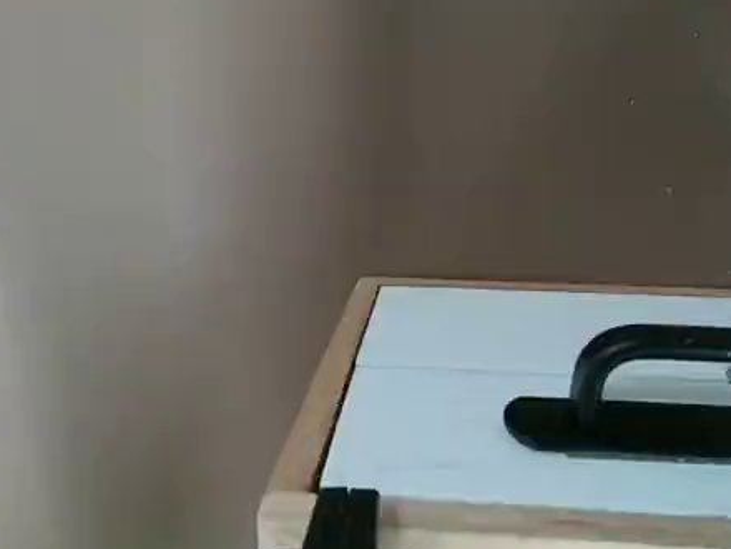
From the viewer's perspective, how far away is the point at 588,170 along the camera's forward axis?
12.73 inches

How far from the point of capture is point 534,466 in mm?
182

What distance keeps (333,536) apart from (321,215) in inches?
9.39

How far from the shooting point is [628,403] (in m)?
0.198

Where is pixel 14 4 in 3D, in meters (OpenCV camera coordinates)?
(-0.177, -0.135, 0.336)

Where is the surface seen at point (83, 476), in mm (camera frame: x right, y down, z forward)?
(-184, 132, 418)

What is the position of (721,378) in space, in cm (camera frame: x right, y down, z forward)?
(12.4, 3.6, 21.8)

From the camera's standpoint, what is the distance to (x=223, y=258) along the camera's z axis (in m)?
0.361

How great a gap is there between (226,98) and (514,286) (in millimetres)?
174

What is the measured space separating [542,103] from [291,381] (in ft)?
0.672

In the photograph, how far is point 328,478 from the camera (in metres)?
0.180

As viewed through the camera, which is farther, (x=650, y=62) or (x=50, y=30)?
(x=50, y=30)

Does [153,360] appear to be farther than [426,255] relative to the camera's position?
Yes

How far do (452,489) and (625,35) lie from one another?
23.6cm

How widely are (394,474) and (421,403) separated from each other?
1.57 inches

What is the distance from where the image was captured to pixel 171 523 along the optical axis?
420 millimetres

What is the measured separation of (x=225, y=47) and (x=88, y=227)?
4.98 inches

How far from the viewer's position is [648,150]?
0.317m

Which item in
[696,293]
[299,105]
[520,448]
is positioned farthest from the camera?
[299,105]

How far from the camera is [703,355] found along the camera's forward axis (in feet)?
0.584

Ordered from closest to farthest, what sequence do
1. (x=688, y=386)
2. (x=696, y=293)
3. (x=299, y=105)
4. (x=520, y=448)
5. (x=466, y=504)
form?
(x=466, y=504), (x=520, y=448), (x=688, y=386), (x=696, y=293), (x=299, y=105)

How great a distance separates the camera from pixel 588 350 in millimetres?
188

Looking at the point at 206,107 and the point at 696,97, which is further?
the point at 206,107
